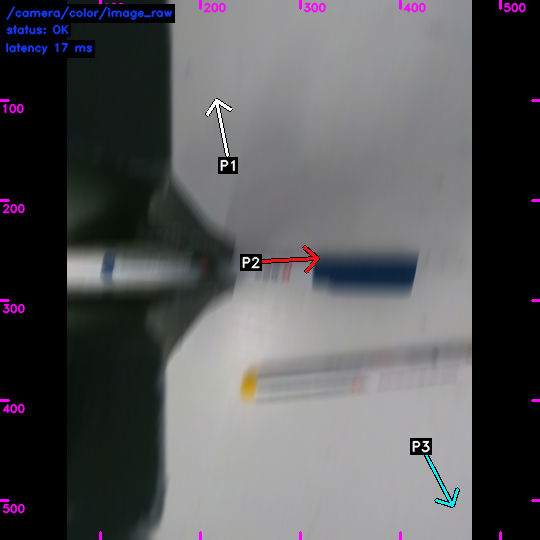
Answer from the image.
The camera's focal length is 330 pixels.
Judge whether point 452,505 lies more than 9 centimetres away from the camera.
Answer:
yes
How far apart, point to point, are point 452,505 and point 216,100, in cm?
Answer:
That's roughly 20.7 centimetres.
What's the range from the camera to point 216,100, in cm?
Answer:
I'd say 14.5 centimetres.
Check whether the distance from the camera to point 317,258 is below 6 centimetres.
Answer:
no
